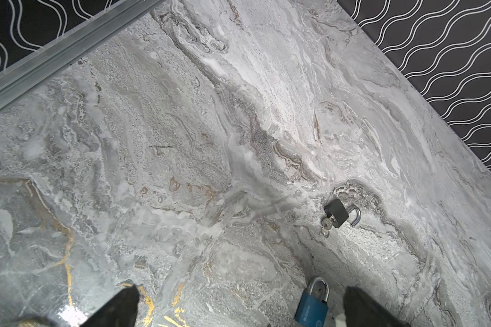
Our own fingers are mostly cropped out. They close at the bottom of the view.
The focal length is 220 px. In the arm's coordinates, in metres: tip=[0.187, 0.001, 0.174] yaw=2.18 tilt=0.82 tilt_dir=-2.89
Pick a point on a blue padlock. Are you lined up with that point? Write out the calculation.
Blue padlock: at (312, 310)
Going straight down, the gripper lands at: (187, 270)
Error right in the picture ~ 0.156 m
Error up in the picture ~ -0.048 m
Picture right, in the arm's axes = (cos(yaw), sin(yaw)) = (cos(2.18), sin(2.18)) = (-0.572, 0.820)
Picture up, in the arm's axes = (-sin(yaw), cos(yaw)) = (-0.820, -0.572)
Move = error right * picture right + error up * picture up = 0.156 * (-0.572, 0.820) + (-0.048) * (-0.820, -0.572) = (-0.050, 0.155) m
Target = tip + move = (0.187, 0.001) + (-0.050, 0.155) = (0.137, 0.156) m
Length of the move = sqrt((-0.050)**2 + 0.155**2) = 0.163 m
Lined up (within 0.02 m)? 0.163 >= 0.02, so no
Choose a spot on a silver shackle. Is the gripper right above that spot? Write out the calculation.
Silver shackle: at (316, 279)
Going straight down, the gripper lands at: (187, 270)
Error right in the picture ~ 0.170 m
Error up in the picture ~ -0.016 m
Picture right, in the arm's axes = (cos(yaw), sin(yaw)) = (cos(2.18), sin(2.18)) = (-0.572, 0.820)
Picture up, in the arm's axes = (-sin(yaw), cos(yaw)) = (-0.820, -0.572)
Move = error right * picture right + error up * picture up = 0.170 * (-0.572, 0.820) + (-0.016) * (-0.820, -0.572) = (-0.084, 0.149) m
Target = tip + move = (0.187, 0.001) + (-0.084, 0.149) = (0.103, 0.150) m
Length of the move = sqrt((-0.084)**2 + 0.149**2) = 0.171 m
Lined up (within 0.02 m)? 0.171 >= 0.02, so no
